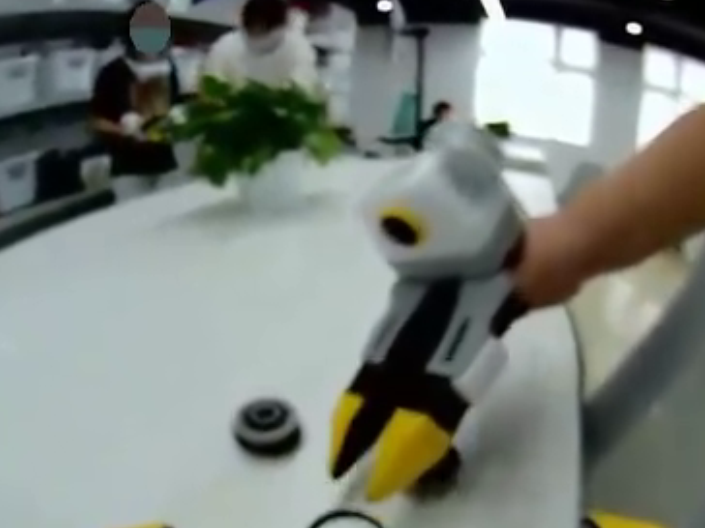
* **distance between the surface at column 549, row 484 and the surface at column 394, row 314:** 146 mm
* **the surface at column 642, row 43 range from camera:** 3392 mm
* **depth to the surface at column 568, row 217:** 241 mm
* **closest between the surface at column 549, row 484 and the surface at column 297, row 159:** The surface at column 549, row 484
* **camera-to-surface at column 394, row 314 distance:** 249 mm
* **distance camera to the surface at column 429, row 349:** 231 mm
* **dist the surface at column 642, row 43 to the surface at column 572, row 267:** 5180 mm
